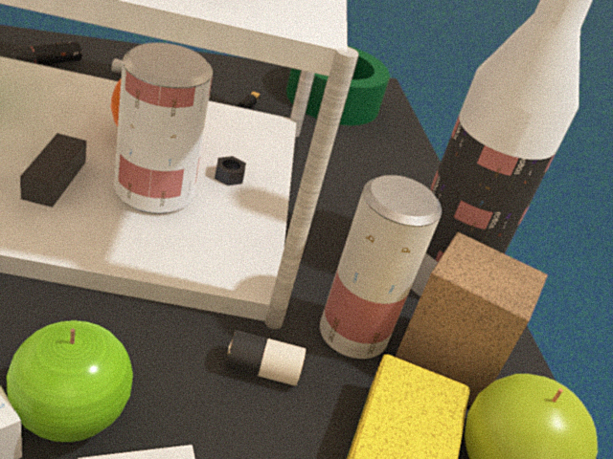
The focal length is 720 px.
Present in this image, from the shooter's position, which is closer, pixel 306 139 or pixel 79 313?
pixel 79 313

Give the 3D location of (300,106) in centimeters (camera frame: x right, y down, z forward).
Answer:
(-0.6, -12.7, 74.3)

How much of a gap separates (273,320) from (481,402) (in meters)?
0.161

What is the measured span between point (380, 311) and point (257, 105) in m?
0.377

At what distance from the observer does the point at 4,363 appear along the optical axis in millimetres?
460

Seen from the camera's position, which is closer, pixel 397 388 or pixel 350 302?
pixel 397 388

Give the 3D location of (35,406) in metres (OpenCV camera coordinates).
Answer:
(-0.146, 0.096, 0.389)

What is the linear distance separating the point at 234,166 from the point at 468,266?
251mm

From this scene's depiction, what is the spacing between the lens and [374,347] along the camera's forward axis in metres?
0.522

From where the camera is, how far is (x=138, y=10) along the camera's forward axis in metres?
0.400

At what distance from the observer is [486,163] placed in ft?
1.705

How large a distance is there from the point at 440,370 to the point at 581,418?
10.8 cm

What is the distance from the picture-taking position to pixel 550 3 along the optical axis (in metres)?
0.473

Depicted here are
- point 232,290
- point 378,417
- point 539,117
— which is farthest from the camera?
point 232,290

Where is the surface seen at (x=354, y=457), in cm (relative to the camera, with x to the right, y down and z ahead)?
(2.8, 13.2, 41.7)

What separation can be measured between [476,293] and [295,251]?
0.123m

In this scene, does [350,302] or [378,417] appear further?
[350,302]

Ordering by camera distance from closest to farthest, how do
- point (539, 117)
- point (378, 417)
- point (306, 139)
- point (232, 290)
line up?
point (378, 417)
point (539, 117)
point (232, 290)
point (306, 139)

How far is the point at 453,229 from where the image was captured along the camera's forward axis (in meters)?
0.558

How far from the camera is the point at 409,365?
0.484 metres

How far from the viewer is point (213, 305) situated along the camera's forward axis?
533 millimetres

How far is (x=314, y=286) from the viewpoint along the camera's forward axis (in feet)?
1.917

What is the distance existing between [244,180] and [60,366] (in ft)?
0.969
